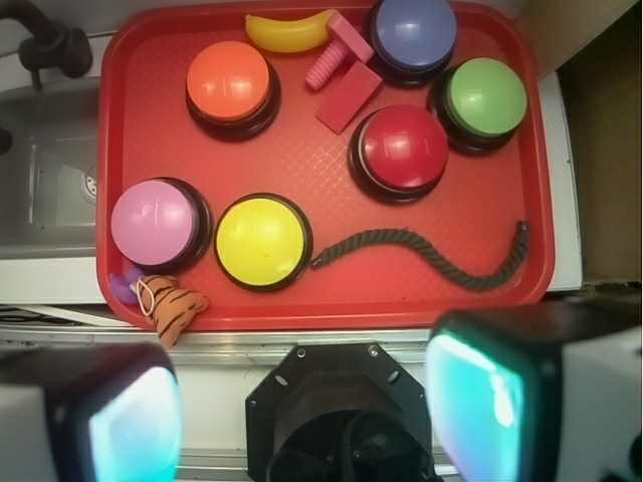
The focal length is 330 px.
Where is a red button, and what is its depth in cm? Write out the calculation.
Pixel: (404, 147)
Edges: (359, 142), (448, 155)
Apparent size = sqrt((448 - 359)^2 + (155 - 142)^2) = 90 px
Physical size: about 7.6 cm
Distance = focal length * physical size / apparent size = 330 * 7.6 / 90 = 27.9 cm
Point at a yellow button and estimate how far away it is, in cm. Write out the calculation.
Pixel: (263, 241)
Edges: (214, 242), (312, 242)
Apparent size = 312 - 214 = 98 px
Physical size: about 8.2 cm
Distance = focal length * physical size / apparent size = 330 * 8.2 / 98 = 27.6 cm
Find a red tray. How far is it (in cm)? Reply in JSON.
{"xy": [301, 162], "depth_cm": 30.3}
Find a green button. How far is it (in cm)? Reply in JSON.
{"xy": [487, 98], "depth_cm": 27.4}
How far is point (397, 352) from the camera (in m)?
0.288
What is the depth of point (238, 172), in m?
0.302
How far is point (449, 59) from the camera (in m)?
0.293
